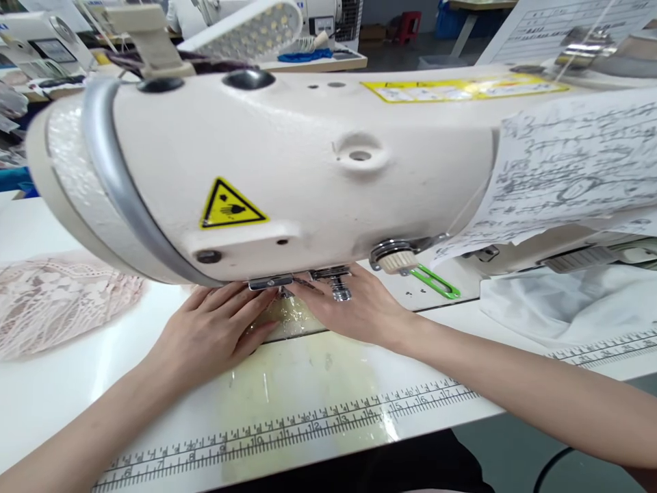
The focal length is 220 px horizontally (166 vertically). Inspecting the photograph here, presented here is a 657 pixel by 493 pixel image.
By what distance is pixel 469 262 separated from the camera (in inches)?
12.20

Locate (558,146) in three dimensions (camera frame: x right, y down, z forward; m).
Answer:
(0.077, -0.045, 0.082)

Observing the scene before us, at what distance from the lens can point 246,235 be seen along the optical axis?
6.9cm

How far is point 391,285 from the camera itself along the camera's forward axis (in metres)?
0.287

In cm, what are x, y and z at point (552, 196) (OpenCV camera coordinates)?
(8.9, -2.6, 9.6)

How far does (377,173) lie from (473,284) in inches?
11.59

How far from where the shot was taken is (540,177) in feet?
0.286

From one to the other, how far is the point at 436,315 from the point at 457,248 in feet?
0.571

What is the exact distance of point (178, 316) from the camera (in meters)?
0.207

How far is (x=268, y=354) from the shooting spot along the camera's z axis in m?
0.224

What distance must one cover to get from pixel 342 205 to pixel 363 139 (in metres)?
0.027

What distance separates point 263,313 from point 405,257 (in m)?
0.219

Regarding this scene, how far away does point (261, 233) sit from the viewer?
0.231 ft

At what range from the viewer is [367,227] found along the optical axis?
3.33 inches

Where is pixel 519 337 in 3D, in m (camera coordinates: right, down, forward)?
(0.205, 0.131, 0.253)

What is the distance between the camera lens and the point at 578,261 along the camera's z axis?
0.216m
